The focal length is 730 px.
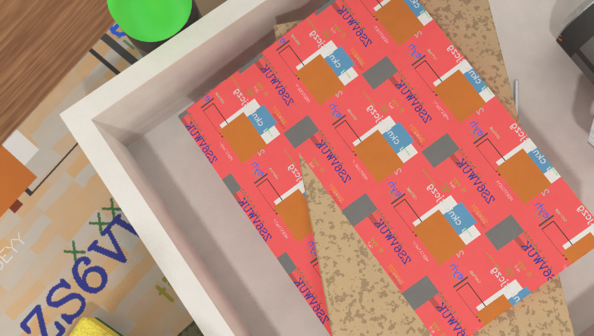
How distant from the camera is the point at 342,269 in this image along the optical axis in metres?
0.409

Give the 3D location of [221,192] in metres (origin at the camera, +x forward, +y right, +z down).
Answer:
(0.489, -0.051, 0.017)

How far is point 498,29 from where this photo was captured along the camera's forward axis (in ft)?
1.642

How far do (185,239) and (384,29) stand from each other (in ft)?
0.605

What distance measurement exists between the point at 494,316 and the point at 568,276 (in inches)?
3.83

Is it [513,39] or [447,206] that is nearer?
[447,206]

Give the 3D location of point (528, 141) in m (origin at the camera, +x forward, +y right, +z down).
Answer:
(0.402, 0.128, -0.015)

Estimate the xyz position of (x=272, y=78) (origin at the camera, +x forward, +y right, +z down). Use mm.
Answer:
(432, -15, -54)

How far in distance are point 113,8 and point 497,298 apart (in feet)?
0.889

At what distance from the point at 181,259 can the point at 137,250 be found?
9.0 centimetres

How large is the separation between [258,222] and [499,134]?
14.6 cm

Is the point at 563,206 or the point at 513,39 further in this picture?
the point at 513,39

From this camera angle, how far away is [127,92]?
43.1 centimetres

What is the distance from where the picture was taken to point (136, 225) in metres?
0.414

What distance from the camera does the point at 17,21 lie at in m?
1.277

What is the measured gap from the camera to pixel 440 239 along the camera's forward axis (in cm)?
40.4

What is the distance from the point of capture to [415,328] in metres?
0.400

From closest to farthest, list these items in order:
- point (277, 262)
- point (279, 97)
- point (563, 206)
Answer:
point (563, 206) → point (279, 97) → point (277, 262)

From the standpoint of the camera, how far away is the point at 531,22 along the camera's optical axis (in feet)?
1.640

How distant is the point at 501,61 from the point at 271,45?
0.136m

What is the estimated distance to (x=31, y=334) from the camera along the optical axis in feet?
1.579

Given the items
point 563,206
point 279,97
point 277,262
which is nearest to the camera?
point 563,206
